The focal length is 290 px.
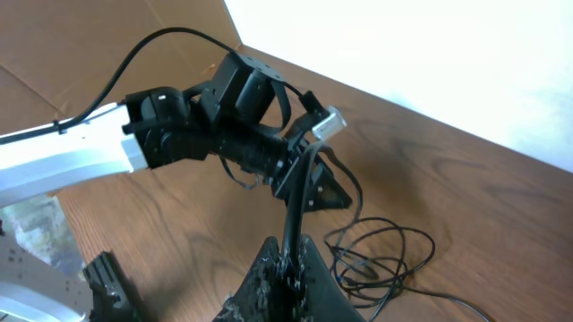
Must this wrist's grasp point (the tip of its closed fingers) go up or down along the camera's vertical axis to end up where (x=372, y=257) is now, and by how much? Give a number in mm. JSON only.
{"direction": "down", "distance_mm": 144}

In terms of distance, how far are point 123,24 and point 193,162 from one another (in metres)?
0.436

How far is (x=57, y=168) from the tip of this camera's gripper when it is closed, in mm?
262

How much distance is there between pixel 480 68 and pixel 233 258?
1.944 ft

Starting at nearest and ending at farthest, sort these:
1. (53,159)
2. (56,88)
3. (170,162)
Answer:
(53,159) → (170,162) → (56,88)

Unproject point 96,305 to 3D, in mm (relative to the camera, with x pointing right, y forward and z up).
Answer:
(-331, 507, -258)

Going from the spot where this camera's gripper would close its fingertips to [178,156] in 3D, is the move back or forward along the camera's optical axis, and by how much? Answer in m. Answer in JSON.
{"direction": "forward", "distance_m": 0.216}

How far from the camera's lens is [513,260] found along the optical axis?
0.468 m

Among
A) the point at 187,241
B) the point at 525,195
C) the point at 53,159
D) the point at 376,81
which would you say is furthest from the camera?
the point at 376,81

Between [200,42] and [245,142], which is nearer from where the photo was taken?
[245,142]

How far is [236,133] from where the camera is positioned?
34.8 centimetres

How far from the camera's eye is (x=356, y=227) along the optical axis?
1.878 ft

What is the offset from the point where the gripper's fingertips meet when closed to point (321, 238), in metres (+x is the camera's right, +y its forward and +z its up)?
(0.076, 0.486, -0.122)

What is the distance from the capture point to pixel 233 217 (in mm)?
666

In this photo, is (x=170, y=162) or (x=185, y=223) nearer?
(x=170, y=162)

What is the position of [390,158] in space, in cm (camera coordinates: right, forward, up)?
(23.5, 63.9, 0.2)

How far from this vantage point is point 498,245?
1.597 ft

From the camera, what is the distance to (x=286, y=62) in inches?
37.43

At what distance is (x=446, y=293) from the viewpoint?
46.8cm

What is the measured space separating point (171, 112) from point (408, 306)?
466 mm

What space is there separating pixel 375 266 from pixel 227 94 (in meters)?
0.405

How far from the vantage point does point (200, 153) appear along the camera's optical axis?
1.069 ft

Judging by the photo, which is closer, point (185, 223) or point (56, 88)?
point (185, 223)

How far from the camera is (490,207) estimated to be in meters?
0.525

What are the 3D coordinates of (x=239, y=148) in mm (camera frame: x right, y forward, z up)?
(-54, 352, 13)

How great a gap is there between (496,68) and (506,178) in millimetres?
209

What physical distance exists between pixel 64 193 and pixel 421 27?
1054mm
